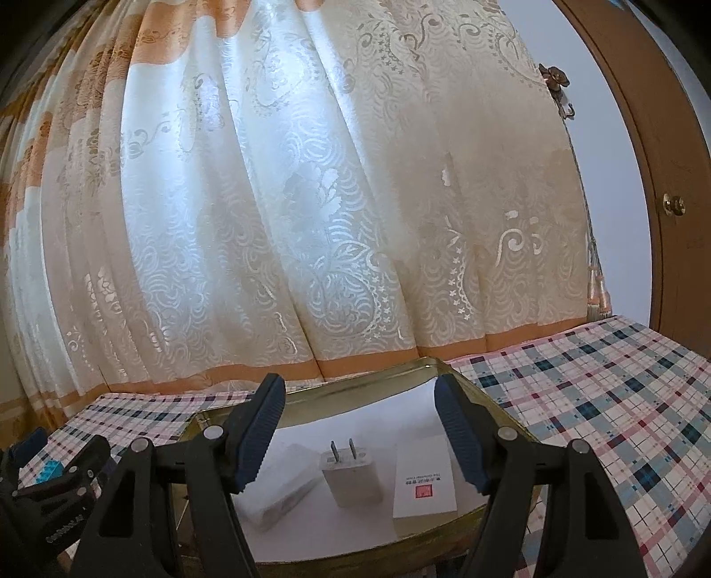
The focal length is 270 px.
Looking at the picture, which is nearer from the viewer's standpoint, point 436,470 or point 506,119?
point 436,470

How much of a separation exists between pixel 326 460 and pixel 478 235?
0.305 metres

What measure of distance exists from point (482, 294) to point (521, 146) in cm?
21.7

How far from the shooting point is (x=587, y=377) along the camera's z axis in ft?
0.760

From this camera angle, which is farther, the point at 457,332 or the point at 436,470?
the point at 457,332

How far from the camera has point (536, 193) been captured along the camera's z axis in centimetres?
29.0

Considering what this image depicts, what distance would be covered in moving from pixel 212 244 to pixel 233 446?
1.215 ft

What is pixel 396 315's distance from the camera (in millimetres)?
362

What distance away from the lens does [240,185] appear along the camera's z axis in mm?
317

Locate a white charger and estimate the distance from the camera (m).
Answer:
(353, 474), 0.162 m

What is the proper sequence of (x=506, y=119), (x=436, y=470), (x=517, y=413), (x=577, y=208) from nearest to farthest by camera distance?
(x=436, y=470) → (x=517, y=413) → (x=506, y=119) → (x=577, y=208)

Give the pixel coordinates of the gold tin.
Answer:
[311,394]

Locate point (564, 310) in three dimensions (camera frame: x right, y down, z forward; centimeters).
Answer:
(32.5, 0.6, 34.3)

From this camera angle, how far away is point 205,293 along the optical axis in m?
0.408

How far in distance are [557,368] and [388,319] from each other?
0.240 m

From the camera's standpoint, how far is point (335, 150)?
29.7 centimetres

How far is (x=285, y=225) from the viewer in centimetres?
34.5

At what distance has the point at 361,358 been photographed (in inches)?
15.30

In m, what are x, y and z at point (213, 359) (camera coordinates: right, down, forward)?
(-0.258, 0.093, 0.434)
